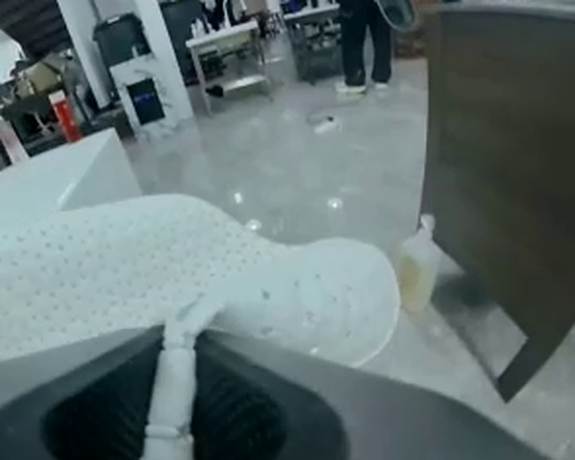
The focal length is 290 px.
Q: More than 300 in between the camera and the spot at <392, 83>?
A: No
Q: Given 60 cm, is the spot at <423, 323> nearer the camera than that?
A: No
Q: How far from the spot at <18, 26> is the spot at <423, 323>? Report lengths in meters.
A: Roughly 5.467 m
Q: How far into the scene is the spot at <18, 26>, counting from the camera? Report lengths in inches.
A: Roughly 94.1 in
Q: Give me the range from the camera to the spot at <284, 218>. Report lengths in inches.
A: Roughly 52.2 in
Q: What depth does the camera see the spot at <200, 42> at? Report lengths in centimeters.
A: Roughly 234.6 cm
